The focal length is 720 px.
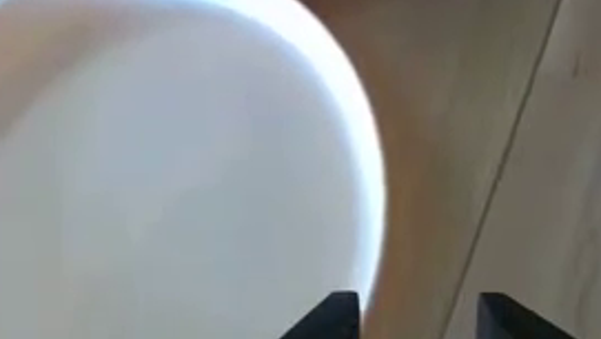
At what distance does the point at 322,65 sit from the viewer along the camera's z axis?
23.6 cm

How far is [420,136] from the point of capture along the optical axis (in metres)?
0.231

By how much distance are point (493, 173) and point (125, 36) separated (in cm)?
14.3

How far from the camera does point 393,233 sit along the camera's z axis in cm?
22.3

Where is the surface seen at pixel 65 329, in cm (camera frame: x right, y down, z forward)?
(-7.8, 5.4, 24.6)

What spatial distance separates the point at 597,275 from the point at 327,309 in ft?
0.927

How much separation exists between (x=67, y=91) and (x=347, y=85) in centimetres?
11.1

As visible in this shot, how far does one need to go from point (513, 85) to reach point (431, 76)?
0.027 meters

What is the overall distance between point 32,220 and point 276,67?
4.01 inches

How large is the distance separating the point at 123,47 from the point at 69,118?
32 mm

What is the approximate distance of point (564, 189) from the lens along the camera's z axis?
0.356m

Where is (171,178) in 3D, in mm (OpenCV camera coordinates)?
(-43, 3, 250)

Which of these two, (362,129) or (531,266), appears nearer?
(362,129)

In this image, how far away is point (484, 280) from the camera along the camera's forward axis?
0.354 meters

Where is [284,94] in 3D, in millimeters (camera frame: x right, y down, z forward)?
(-5, -25, 246)

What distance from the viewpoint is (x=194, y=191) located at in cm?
24.7

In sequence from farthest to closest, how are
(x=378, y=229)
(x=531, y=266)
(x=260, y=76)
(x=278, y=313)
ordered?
1. (x=531, y=266)
2. (x=260, y=76)
3. (x=278, y=313)
4. (x=378, y=229)

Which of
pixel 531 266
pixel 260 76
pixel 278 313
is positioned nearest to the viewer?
pixel 278 313

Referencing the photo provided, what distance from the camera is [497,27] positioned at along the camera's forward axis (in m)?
0.234

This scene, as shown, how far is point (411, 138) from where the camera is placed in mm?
232

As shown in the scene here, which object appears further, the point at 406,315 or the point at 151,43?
the point at 151,43

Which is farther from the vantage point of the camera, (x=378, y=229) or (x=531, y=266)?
(x=531, y=266)

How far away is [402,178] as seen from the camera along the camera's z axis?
0.750 ft
